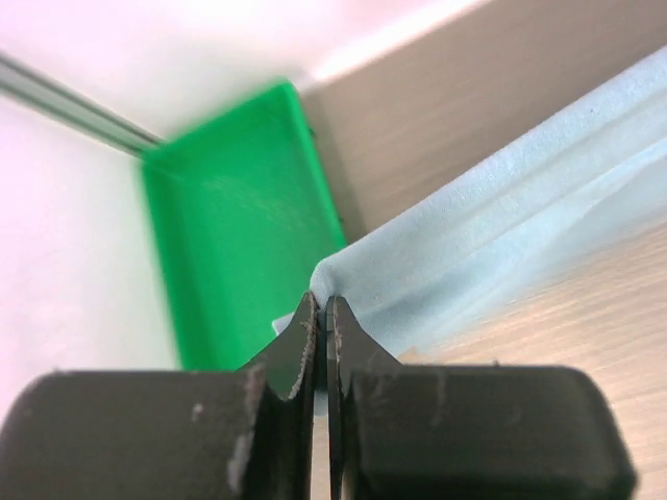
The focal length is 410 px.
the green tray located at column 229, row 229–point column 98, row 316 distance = 20.8 centimetres
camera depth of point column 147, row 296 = 49.8 centimetres
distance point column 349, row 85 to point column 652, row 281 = 42.0 centimetres
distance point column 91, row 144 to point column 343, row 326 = 51.3 centimetres
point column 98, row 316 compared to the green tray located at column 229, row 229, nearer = Point column 98, row 316
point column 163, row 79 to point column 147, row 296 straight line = 26.2 centimetres
